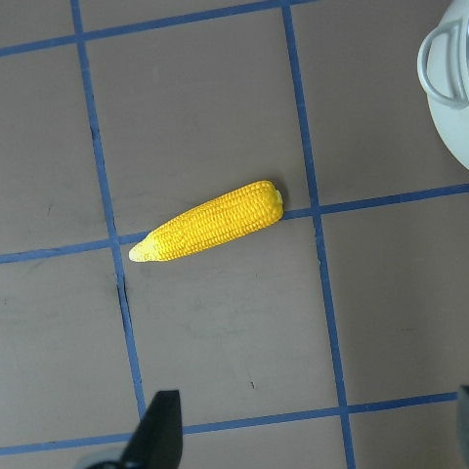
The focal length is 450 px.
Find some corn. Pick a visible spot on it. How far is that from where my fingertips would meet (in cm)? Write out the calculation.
Where the fingertips would meet: at (315, 398), depth ≈ 16.0 cm
Corn: at (248, 209), depth ≈ 48.0 cm
Forward = object depth - fingertip depth = 48.0 - 16.0 = 32.0 cm
Right of the fingertips ≈ -4.7 cm
Down from the fingertips ≈ -8.4 cm
Total distance = √(forward² + right² + down²) = √(32.0² + (-4.7)² + (-8.4)²) = 33.4 cm
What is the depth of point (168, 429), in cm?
13.0
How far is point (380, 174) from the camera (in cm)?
51.7
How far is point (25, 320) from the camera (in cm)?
54.7
